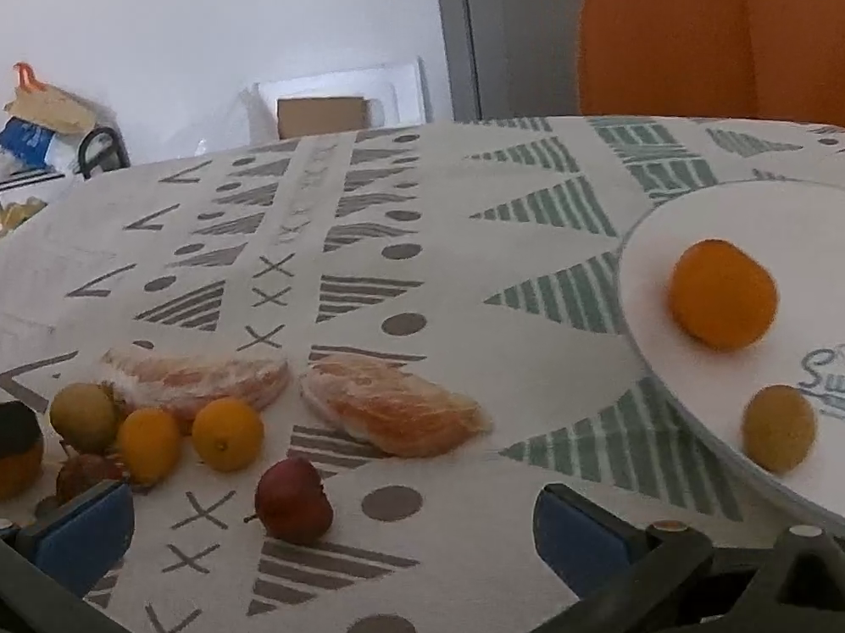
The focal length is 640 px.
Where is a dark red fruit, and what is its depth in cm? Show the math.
Position in the image: (293, 501)
Opposite edges: (275, 463), (306, 546)
Apparent span = sqrt((306 - 275)^2 + (546 - 463)^2) = 89 px
Physical span ≈ 2.7 cm
Depth = focal length * physical span / apparent span = 640 * 2.7 / 89 = 19.4 cm
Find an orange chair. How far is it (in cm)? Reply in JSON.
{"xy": [745, 30], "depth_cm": 56.6}
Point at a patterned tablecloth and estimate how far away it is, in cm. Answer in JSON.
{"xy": [228, 217], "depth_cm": 39.3}
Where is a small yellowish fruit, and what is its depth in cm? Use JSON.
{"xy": [779, 429], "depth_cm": 15.1}
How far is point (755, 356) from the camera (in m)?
0.199
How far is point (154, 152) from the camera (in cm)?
184.3
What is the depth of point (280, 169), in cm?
45.1
